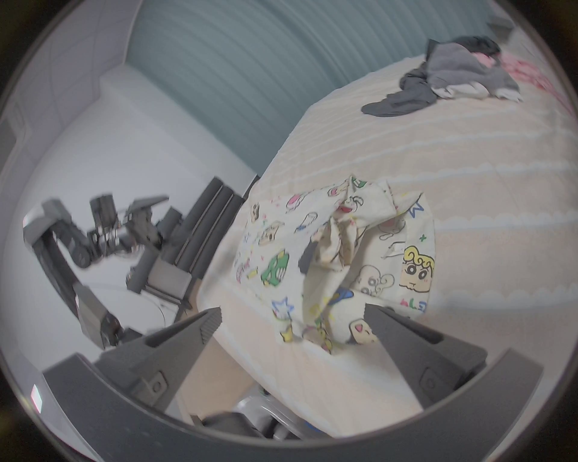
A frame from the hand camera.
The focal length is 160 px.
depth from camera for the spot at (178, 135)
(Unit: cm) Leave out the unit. 147.7
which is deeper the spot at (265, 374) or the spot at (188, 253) spot at (188, 253)
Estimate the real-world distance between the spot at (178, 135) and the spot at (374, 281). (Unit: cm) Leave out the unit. 232.0
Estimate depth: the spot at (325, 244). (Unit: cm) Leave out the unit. 14.3
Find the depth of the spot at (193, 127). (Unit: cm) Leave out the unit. 159.1
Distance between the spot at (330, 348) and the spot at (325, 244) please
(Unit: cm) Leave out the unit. 9.3
